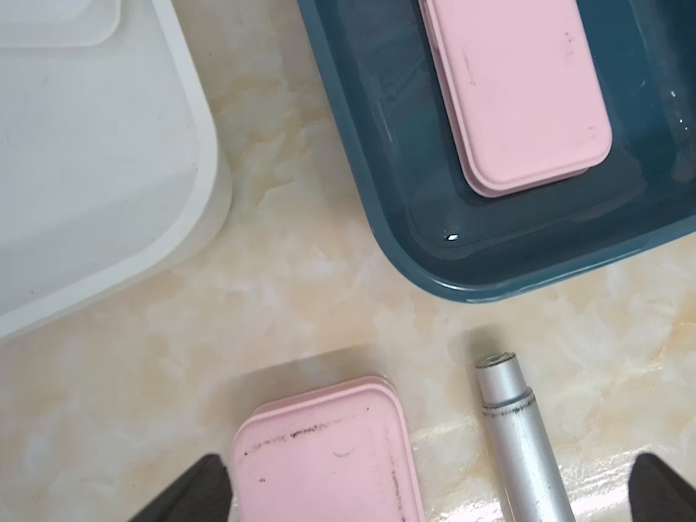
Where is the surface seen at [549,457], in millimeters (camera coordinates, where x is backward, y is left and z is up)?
(-214, -110, -100)

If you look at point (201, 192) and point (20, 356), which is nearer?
point (201, 192)

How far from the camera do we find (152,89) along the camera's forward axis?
0.271m

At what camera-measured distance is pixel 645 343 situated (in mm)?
239

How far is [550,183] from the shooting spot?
0.247 metres

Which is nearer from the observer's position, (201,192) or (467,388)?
(201,192)

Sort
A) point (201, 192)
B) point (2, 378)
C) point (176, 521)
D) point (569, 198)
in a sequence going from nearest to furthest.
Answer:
point (176, 521), point (201, 192), point (569, 198), point (2, 378)

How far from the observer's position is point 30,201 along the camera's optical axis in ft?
0.890

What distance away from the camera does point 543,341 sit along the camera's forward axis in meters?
0.245

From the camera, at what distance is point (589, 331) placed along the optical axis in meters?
0.243

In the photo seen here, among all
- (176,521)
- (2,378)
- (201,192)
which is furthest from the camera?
(2,378)

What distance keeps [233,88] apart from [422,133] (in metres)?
0.119

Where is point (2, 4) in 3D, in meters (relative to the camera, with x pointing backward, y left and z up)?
(-0.245, 0.169, 0.122)

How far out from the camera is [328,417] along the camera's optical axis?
0.224 meters

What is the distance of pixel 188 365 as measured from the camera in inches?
10.29

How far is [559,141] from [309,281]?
0.164 metres

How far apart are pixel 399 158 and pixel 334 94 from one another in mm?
75

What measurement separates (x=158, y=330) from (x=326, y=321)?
93 mm

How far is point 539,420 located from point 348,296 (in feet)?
0.418

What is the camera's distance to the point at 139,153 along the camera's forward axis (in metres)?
0.269

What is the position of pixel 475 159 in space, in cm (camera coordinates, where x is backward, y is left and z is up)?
(-21.8, -7.0, 5.2)

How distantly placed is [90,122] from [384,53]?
174 millimetres

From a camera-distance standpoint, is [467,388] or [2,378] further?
[2,378]
